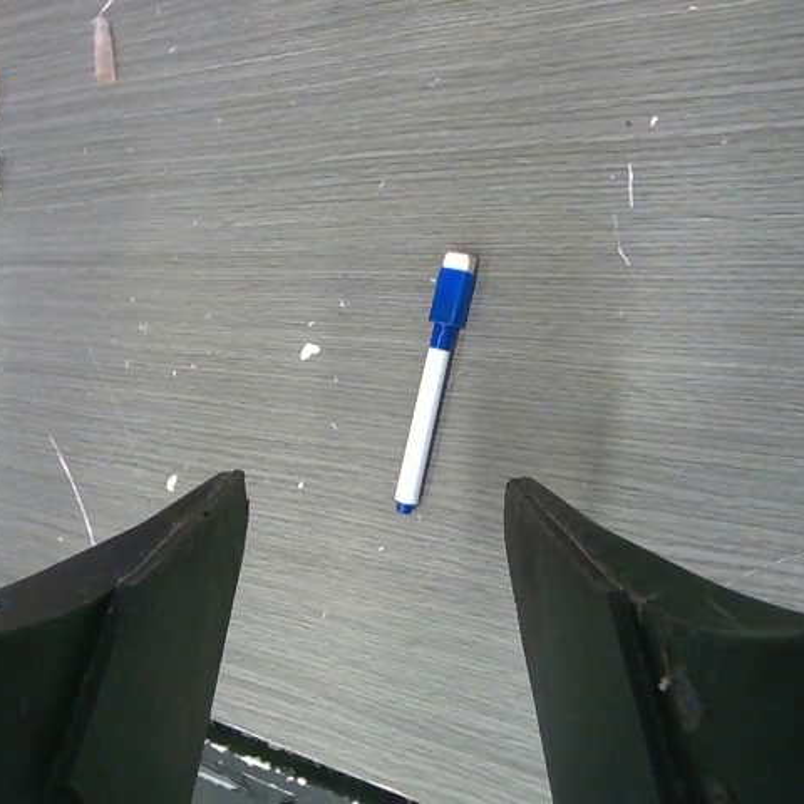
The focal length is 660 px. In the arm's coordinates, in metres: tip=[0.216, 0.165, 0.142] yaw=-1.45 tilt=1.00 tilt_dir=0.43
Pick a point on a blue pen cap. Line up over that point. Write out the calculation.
Blue pen cap: at (453, 293)
Where the gripper would land: (519, 468)
Error right in the picture ≈ -0.022 m
Error up in the picture ≈ 0.070 m
Picture right, in the arm's axes = (cos(yaw), sin(yaw)) = (cos(-1.45), sin(-1.45)) = (0.121, -0.993)
Picture up, in the arm's axes = (-sin(yaw), cos(yaw)) = (0.993, 0.121)
Move = error right * picture right + error up * picture up = -0.022 * (0.121, -0.993) + 0.070 * (0.993, 0.121) = (0.067, 0.030) m
Goal = tip + move = (0.216, 0.165) + (0.067, 0.030) = (0.283, 0.195) m
Length of the move = sqrt(0.067^2 + 0.030^2) = 0.073 m
Lined up before moving (within 0.02 m)? 0.073 >= 0.02, so no
